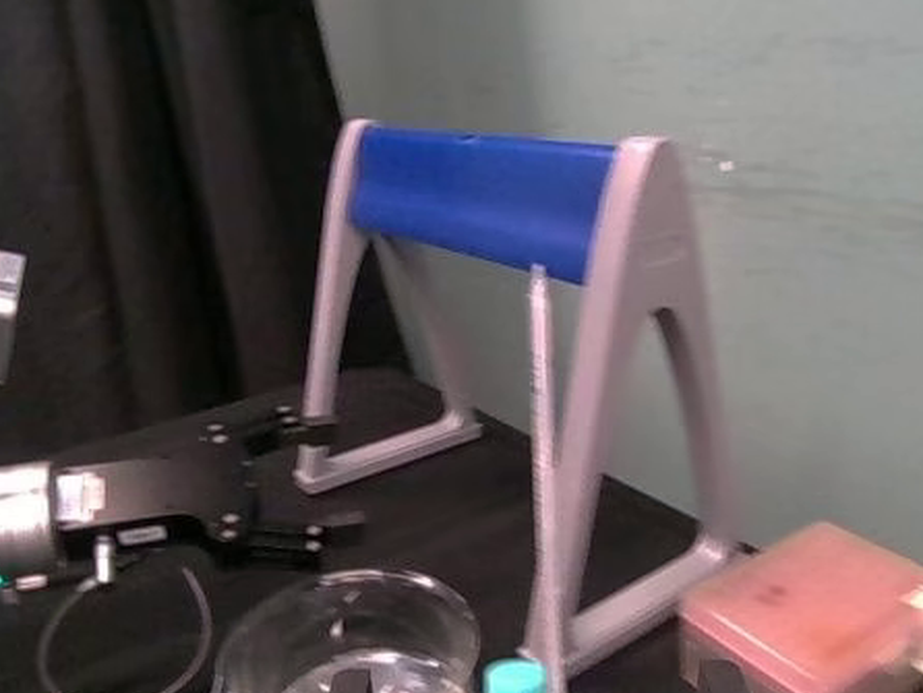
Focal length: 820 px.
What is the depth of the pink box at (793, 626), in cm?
41.0
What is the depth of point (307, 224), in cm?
106.7
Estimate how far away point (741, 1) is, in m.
0.726
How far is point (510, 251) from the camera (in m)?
0.447
